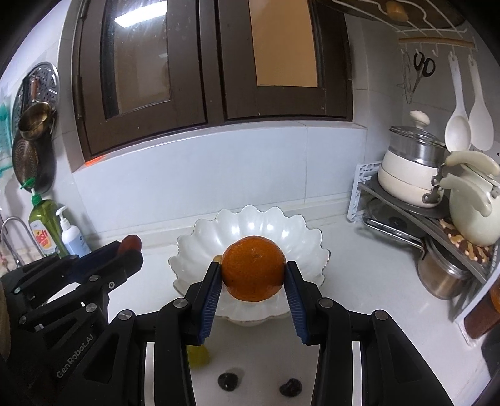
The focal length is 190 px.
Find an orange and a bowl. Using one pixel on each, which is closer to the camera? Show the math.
Orange: at (253, 269), depth ~ 11.2 cm
Bowl: at (275, 225), depth ~ 43.2 cm
Compare the depths: 11.2 < 43.2
Answer: orange
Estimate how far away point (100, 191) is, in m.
0.364
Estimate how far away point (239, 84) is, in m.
0.370
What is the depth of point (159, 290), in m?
0.340
